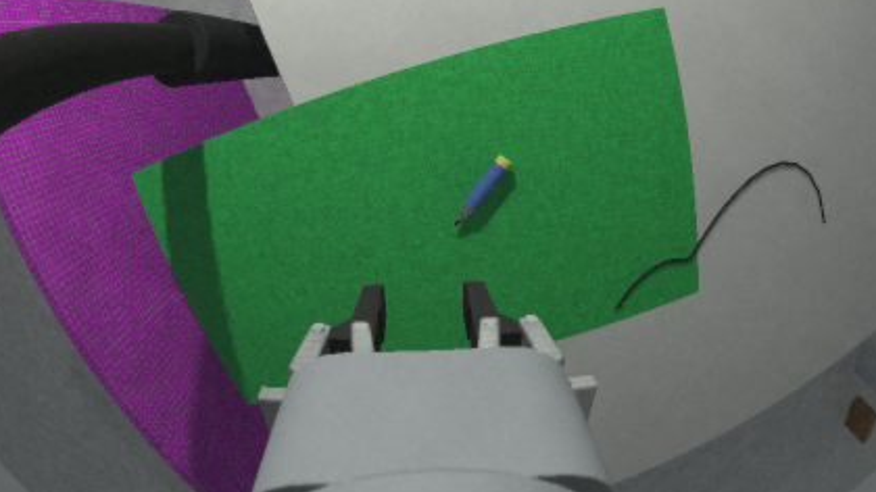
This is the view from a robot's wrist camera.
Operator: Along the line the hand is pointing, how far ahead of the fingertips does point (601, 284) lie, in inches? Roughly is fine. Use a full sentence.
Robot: Moving straight along its axis, the tool tip reaches the level of point (601, 284) after 12 inches.
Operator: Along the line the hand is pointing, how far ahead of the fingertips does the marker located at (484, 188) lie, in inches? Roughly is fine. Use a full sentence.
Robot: Moving straight along its axis, the tool tip reaches the level of the marker located at (484, 188) after 11 inches.
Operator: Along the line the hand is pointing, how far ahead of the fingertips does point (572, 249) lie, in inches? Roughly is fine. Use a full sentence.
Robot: Moving straight along its axis, the tool tip reaches the level of point (572, 249) after 12 inches.
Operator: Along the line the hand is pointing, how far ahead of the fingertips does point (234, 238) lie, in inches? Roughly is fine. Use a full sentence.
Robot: Moving straight along its axis, the tool tip reaches the level of point (234, 238) after 12 inches.
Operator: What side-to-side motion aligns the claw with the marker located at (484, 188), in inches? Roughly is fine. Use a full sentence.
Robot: Measured left/right from the fingertips, the marker located at (484, 188) sits 3 inches to the right.
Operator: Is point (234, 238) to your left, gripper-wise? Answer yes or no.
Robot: yes
